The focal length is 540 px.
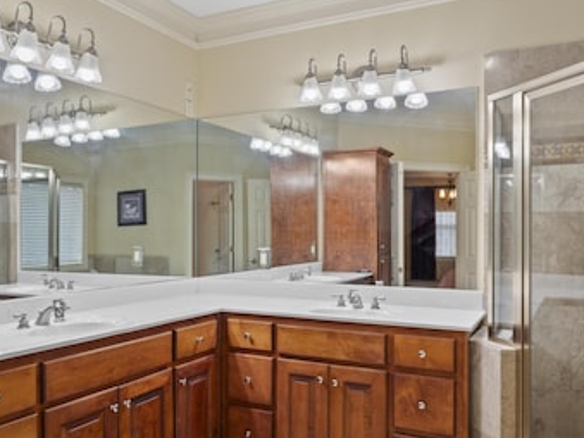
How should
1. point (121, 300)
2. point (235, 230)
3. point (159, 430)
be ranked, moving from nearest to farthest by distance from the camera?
point (159, 430) → point (121, 300) → point (235, 230)

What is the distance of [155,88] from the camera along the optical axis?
10.7ft

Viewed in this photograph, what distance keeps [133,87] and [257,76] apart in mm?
780

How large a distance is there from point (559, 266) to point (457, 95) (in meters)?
1.01

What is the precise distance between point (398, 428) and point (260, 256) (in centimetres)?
136

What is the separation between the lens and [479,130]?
2.85 m

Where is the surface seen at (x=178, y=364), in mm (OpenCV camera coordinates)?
(-539, 688, 2516)

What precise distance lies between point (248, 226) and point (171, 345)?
112 centimetres

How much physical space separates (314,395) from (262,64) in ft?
6.60

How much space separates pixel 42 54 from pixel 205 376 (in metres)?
1.75

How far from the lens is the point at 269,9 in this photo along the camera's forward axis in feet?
10.8

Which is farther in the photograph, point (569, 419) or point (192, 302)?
point (192, 302)

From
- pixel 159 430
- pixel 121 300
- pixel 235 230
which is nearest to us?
pixel 159 430

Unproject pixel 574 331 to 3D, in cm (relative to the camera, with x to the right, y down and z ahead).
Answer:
(125, 50, 246)

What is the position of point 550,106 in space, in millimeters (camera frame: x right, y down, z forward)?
(1118, -487, 2428)

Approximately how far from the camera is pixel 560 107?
2.40 meters

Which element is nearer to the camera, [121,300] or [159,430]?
[159,430]

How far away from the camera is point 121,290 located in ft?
9.61

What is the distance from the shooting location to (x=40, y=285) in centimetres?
249

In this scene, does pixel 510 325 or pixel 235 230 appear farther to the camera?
pixel 235 230

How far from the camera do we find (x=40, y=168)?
8.26 feet

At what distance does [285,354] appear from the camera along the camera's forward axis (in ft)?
8.74

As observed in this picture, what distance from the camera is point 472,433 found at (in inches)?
93.5
